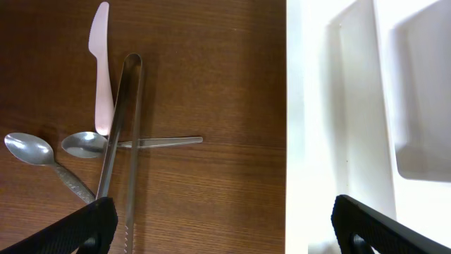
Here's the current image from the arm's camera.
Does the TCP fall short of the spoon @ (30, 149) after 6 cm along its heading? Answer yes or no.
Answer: yes
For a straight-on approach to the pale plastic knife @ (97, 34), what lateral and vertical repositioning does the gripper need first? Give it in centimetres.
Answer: left by 15.7 cm, up by 5.2 cm
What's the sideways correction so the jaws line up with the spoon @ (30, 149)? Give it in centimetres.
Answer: left by 19.4 cm
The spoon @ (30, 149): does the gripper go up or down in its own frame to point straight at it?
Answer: down
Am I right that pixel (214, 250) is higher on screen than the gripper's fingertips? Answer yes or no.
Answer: no
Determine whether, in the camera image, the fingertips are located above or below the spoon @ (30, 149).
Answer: below
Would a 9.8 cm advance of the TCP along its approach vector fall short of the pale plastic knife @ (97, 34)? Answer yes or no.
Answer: yes
